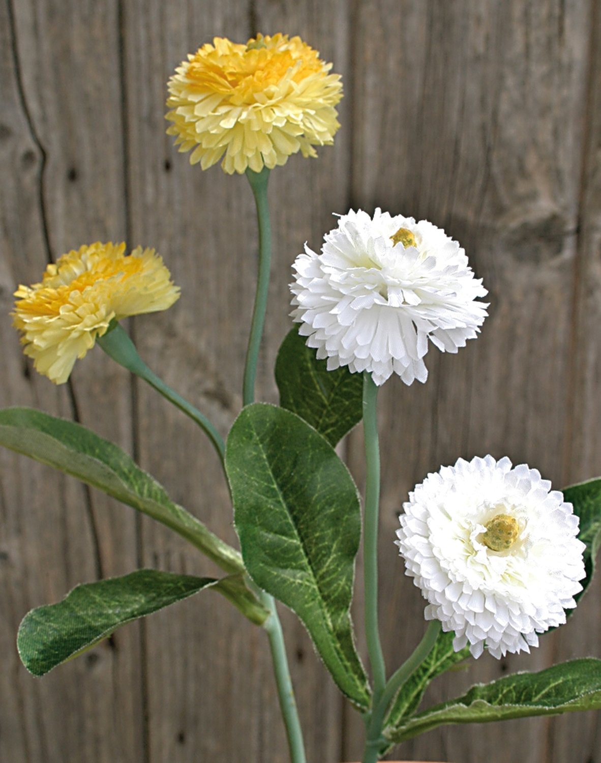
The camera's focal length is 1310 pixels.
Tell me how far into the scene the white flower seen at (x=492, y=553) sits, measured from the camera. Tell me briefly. The white flower seen at (x=492, y=553) sits about 33.1 centimetres away.
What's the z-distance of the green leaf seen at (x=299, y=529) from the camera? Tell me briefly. 39.2 centimetres, roughly.
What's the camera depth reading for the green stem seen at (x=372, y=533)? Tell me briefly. 36.6 centimetres, roughly.
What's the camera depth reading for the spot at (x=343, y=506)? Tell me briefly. Roughly 39.2 centimetres.
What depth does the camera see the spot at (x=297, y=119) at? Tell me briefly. Roughly 37.9 centimetres from the viewpoint.
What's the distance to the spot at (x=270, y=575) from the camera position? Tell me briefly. About 38.1 centimetres.
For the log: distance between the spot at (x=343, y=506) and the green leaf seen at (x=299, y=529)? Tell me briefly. ~1.5 centimetres
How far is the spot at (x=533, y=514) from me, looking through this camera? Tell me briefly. The camera is 33.8 centimetres from the spot at (x=533, y=514).
